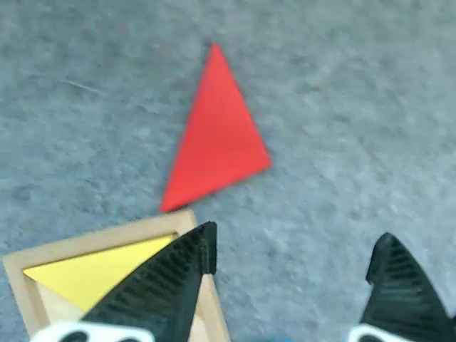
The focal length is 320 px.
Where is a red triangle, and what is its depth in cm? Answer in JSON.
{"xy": [217, 136], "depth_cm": 17.6}
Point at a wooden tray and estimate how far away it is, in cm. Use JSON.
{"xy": [107, 239], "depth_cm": 18.4}
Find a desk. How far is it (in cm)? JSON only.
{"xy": [356, 85], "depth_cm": 16.6}
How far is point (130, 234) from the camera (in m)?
0.18
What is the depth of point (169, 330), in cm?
7.8
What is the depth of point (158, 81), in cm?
17.8
